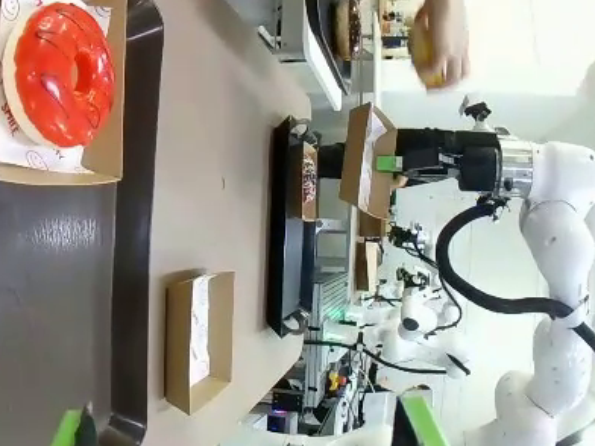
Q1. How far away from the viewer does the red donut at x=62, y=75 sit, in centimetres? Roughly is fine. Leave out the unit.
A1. 30

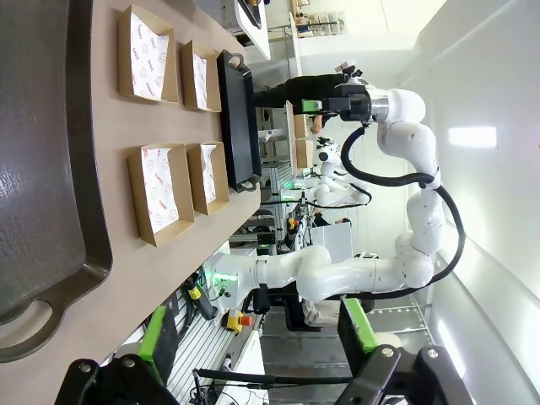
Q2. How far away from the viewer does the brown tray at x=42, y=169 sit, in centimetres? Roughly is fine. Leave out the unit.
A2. 26

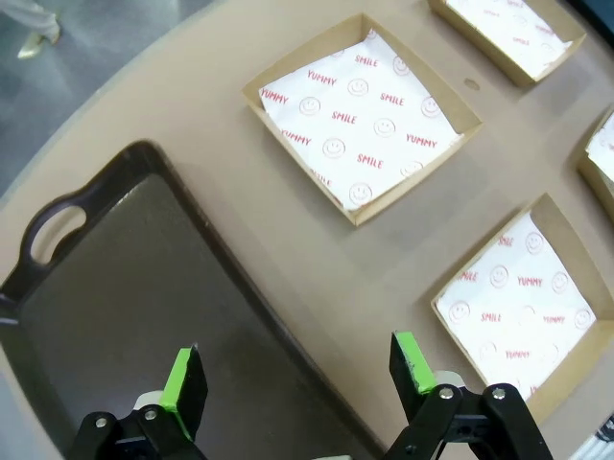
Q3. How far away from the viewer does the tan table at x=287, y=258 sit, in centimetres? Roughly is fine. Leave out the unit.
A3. 27

